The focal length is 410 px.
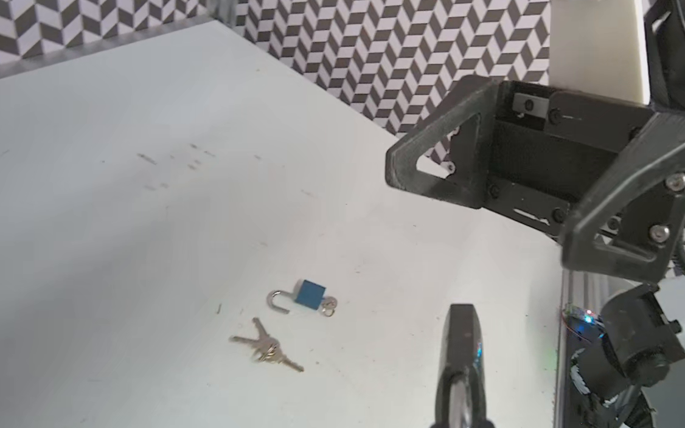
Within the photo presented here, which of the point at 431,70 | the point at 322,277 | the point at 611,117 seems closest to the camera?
the point at 611,117

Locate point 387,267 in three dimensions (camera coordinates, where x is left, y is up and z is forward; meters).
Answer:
(-0.062, -0.064, 0.512)

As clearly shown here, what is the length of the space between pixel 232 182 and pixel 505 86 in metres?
0.396

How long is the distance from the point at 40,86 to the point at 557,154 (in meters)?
0.565

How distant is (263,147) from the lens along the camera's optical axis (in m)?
0.589

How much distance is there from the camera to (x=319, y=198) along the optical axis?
55.5cm

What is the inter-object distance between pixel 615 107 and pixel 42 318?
42.9cm

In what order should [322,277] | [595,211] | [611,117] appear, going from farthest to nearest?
[322,277]
[611,117]
[595,211]

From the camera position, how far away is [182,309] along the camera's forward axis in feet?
1.367

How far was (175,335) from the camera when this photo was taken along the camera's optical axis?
15.76 inches

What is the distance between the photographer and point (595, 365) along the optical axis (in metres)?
0.437

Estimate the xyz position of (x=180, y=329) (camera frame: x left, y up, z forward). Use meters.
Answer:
(0.133, -0.095, 0.404)

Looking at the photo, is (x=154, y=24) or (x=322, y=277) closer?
(x=322, y=277)

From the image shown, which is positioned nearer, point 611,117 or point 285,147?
point 611,117

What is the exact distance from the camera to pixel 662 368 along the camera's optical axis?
361mm

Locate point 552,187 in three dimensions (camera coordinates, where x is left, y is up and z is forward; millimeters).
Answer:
(-105, 12, 186)

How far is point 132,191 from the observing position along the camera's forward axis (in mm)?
487

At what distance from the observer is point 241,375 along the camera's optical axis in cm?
38.9

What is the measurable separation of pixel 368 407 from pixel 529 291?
302 mm

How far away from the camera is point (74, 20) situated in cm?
61.3

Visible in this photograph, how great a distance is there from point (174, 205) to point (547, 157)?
1.328 ft

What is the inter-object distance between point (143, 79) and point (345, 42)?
0.313 m

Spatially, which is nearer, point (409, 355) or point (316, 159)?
point (409, 355)
